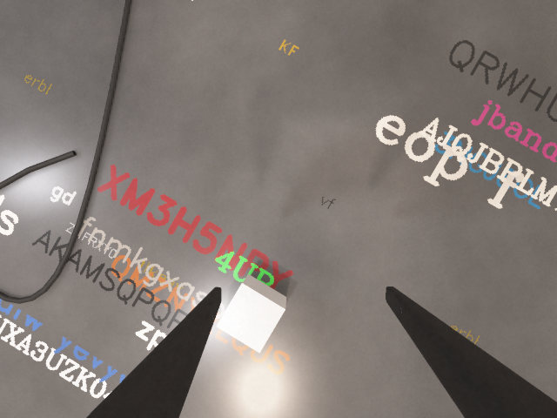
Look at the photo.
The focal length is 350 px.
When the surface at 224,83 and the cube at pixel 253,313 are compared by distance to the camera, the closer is the cube at pixel 253,313.
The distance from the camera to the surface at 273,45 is 239 mm.
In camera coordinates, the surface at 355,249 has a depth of 235 mm.
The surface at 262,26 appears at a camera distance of 239 mm.
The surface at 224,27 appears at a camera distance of 241 mm.
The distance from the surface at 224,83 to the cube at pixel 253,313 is 154 mm.
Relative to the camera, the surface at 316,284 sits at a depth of 236 mm.
